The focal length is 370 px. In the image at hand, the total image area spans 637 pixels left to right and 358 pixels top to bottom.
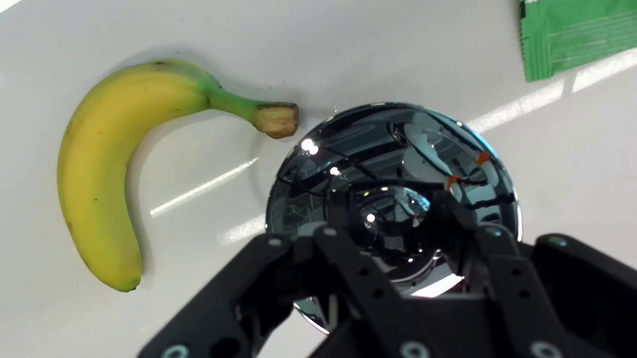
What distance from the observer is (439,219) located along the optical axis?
15.8 centimetres

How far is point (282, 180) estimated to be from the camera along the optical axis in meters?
0.189

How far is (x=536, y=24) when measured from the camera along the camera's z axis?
0.722 feet

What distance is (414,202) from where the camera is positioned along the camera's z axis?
0.579 feet

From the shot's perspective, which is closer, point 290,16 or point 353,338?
point 353,338

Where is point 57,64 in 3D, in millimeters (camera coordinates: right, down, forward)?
(-181, -80, 252)

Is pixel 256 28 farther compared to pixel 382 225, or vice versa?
pixel 256 28

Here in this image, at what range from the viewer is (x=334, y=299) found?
0.337 feet

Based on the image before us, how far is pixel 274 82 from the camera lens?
0.805ft

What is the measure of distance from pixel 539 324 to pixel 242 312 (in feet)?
0.220

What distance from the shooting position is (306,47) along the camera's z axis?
238 mm

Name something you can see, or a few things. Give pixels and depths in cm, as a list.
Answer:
- knob (390, 221): 17.6 cm

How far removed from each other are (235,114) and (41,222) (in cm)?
18.4

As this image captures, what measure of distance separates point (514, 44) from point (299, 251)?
199 millimetres

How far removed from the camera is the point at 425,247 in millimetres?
172

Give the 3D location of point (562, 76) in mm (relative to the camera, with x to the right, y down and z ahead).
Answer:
(153, -66, 232)

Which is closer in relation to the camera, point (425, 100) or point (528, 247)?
point (528, 247)

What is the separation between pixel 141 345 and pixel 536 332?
323 mm
